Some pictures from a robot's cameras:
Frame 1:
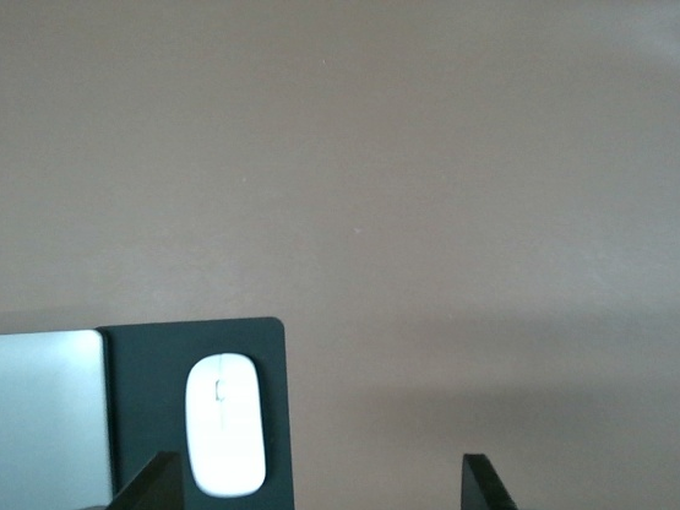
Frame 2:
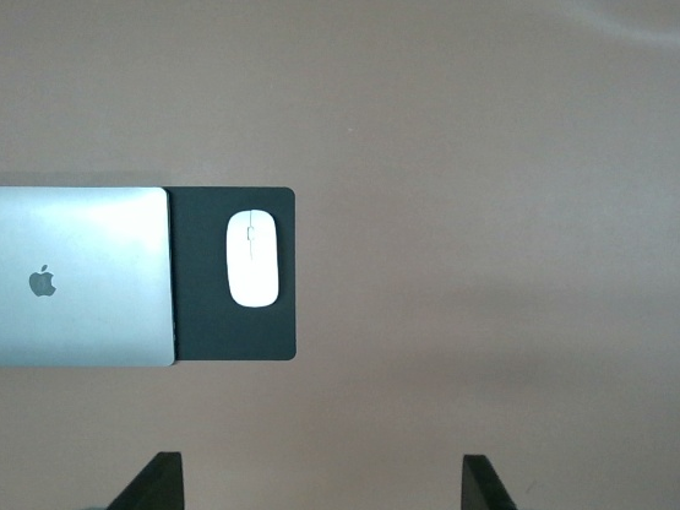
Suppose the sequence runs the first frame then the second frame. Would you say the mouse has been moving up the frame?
yes
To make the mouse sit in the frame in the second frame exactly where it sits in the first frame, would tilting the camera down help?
no
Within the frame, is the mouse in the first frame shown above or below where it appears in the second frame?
below
